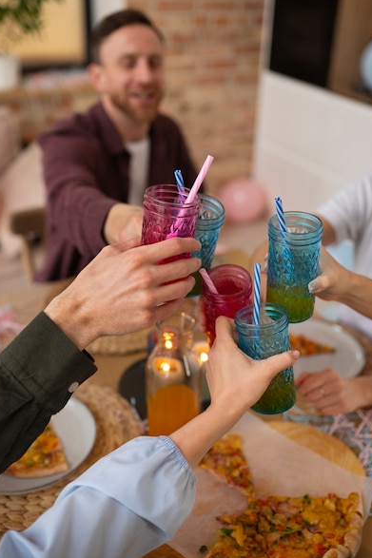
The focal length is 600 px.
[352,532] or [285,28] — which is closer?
[352,532]

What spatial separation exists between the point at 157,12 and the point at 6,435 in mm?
3059

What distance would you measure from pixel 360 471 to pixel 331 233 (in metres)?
0.76

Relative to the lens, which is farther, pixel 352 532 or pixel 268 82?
pixel 268 82

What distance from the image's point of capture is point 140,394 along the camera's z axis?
134 centimetres

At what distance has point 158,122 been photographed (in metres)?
2.39

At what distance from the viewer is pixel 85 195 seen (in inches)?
63.8

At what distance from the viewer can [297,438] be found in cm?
121

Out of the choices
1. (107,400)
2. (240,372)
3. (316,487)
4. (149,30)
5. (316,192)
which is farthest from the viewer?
(316,192)

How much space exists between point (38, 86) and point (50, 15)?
46cm

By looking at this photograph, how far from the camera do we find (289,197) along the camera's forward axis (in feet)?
12.2

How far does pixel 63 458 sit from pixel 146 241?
470 millimetres

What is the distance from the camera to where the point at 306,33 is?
337 cm

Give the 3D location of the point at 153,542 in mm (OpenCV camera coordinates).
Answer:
(-46, 375, 848)

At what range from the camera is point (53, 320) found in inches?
36.8

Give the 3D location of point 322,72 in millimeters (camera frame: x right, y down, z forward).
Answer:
(757, -1148, 3309)

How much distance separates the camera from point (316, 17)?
3286mm

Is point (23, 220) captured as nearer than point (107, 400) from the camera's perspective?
No

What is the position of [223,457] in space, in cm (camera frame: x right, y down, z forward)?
(7, 35, 115)

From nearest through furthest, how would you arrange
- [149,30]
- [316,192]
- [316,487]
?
[316,487] → [149,30] → [316,192]

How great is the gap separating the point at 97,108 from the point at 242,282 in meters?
1.34

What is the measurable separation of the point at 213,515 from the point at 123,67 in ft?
5.47

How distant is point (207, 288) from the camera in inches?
41.0
